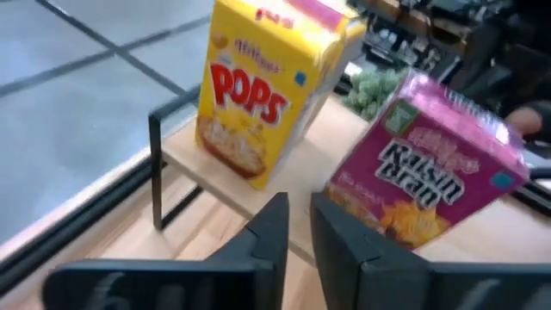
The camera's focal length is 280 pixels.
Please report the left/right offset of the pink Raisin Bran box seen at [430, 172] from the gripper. 7.4 cm right.
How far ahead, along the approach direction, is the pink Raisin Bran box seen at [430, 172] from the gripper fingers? 4.4 cm.
